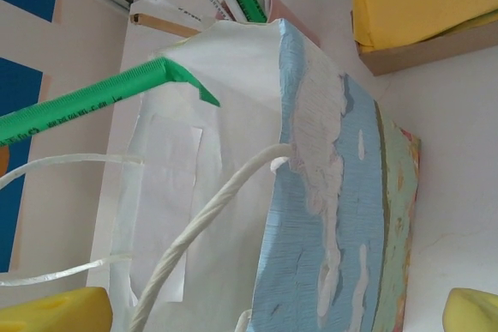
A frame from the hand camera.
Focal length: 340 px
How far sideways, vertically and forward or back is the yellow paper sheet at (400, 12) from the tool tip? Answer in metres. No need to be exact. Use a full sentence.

The displacement from the fingertips to the yellow paper sheet at (400, 12) in the end-effector frame is 0.13 meters to the right, 0.08 meters up and 0.32 meters forward.

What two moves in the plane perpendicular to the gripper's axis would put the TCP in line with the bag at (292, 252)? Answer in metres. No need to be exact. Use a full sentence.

It's 0.01 meters to the right and 0.03 meters down in the gripper's frame.

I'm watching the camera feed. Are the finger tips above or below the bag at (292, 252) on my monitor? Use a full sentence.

In the camera image, the finger tips are below the bag at (292, 252).

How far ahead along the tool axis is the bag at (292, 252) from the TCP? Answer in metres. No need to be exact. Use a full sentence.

Counting only the direction the gripper points, the bag is ahead of the jaw tips by 0.06 meters.

